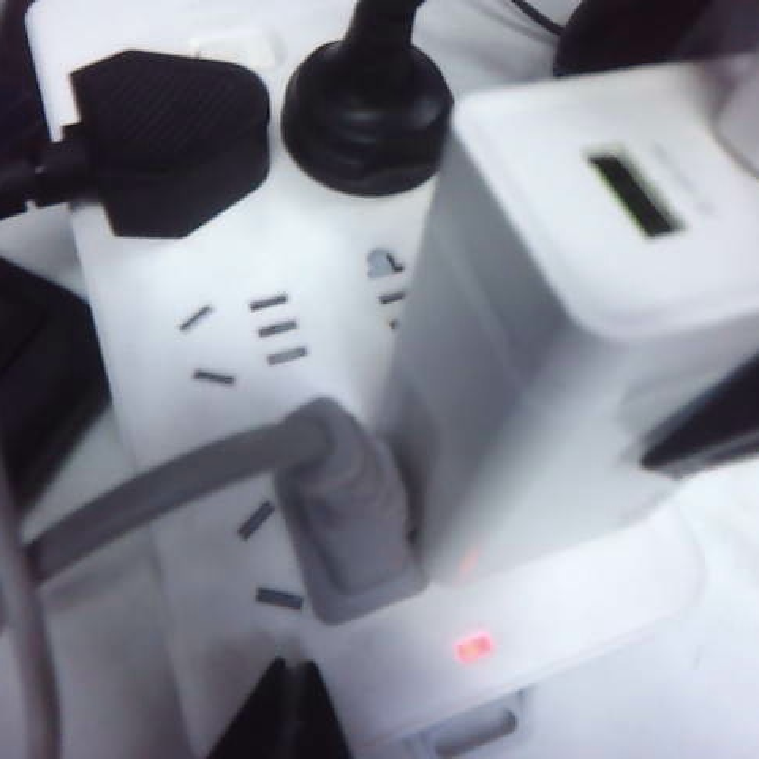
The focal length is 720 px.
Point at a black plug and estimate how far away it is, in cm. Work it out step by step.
Position in the image: (168, 136)
Opposite edges: (117, 233), (136, 50)
Size in the image = √((136 − 117)² + (233 − 50)²) = 184 px
Actual size ≈ 3.6 cm
Distance from the camera = focal length × actual size / size in the image = 720 × 3.6 / 184 = 14.1 cm
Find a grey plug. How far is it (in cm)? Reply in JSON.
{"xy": [342, 516], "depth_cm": 9.4}
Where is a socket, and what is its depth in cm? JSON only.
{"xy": [277, 331], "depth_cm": 14.0}
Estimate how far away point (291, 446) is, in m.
0.08
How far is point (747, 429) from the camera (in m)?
0.07
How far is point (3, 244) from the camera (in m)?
0.18
